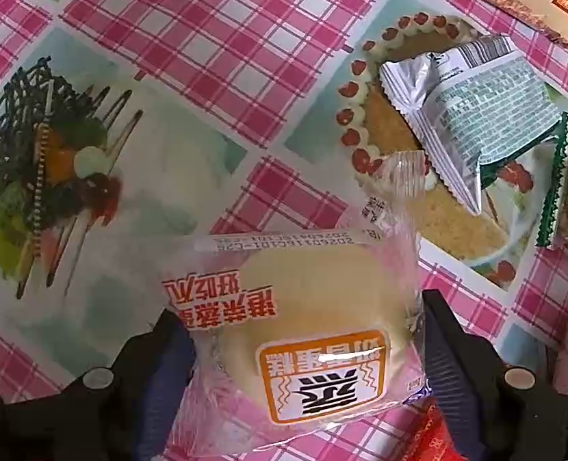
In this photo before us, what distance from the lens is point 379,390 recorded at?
10.6 cm

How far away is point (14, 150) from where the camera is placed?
0.151 meters

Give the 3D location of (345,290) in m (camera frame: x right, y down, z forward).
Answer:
(0.015, 0.015, 0.102)

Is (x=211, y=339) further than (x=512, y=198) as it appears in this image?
No

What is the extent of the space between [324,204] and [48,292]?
115mm

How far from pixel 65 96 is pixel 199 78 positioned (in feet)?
0.198

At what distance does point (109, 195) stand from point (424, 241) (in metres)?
0.126

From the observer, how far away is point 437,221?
165mm

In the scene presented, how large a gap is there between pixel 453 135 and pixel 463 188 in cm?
2.1

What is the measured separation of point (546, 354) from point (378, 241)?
0.397 feet

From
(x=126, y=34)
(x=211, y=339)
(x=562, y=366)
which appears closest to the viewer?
(x=211, y=339)

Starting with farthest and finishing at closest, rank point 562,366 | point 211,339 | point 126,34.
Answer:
1. point 126,34
2. point 562,366
3. point 211,339

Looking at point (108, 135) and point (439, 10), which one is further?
point (439, 10)

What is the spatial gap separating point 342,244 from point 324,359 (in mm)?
29

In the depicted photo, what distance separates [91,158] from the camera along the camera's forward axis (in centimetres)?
15.4

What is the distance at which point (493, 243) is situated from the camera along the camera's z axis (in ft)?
0.542

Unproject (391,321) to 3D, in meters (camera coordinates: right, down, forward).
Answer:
(0.027, 0.023, 0.102)

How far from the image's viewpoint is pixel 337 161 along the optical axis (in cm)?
16.4

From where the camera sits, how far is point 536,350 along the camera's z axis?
0.160 m

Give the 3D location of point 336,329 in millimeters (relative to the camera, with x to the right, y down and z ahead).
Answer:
(12, 24, 99)

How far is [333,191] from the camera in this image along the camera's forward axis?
16.2 centimetres

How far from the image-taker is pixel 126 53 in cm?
16.2

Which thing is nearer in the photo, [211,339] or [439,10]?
[211,339]
